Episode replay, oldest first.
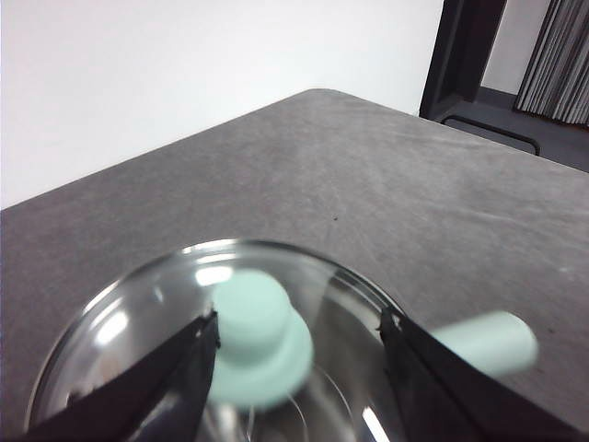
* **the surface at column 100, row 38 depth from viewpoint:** 48.5 cm
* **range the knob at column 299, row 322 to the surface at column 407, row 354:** 7.8 cm
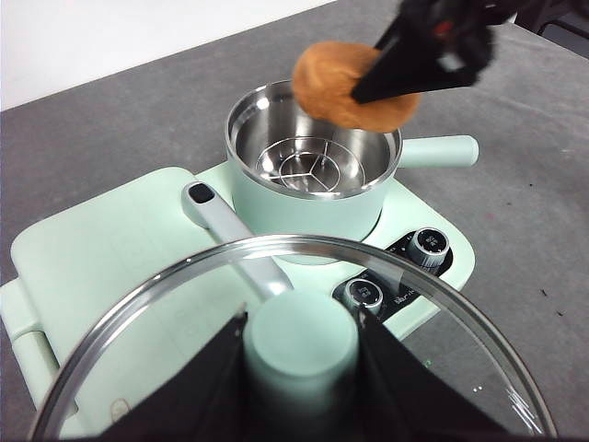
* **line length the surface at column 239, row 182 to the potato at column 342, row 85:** 11.6 cm
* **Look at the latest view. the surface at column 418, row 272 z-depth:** 16.7 cm
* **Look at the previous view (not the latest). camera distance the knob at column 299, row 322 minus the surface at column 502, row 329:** -6.2 cm
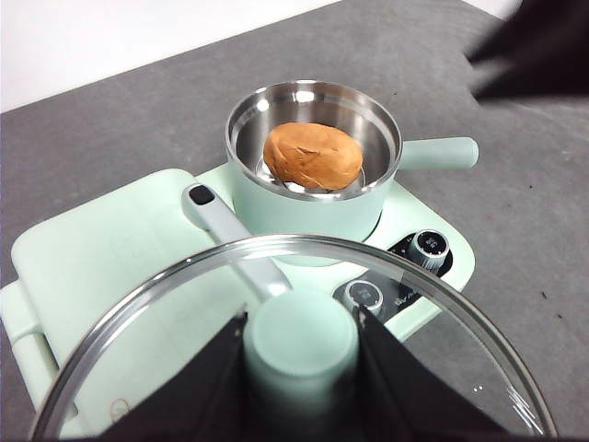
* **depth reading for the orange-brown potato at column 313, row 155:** 35.1 cm
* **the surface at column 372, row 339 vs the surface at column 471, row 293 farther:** the surface at column 471, row 293
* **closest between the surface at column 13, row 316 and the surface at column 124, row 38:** the surface at column 13, row 316
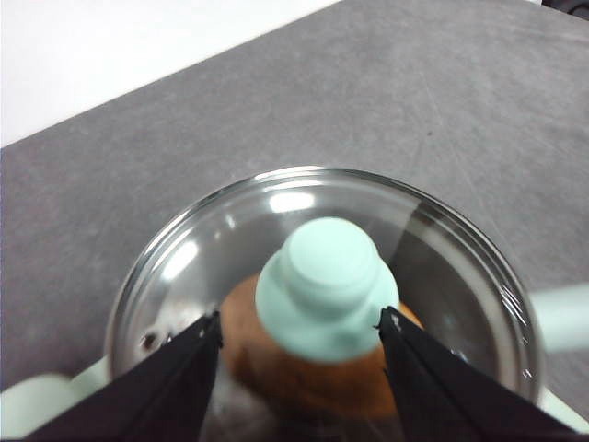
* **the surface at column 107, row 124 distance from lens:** 46.2 cm
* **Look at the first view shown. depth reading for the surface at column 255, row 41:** 68.7 cm
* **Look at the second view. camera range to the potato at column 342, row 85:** 30.2 cm
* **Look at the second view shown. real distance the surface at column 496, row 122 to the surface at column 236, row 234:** 48.8 cm
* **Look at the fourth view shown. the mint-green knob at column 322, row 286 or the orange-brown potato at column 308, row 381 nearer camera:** the mint-green knob
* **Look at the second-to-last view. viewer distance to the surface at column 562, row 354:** 40.1 cm
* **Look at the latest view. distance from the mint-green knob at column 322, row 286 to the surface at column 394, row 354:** 2.9 cm
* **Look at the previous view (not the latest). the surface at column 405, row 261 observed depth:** 17.0 cm
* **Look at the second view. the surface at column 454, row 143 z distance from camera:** 40.5 cm
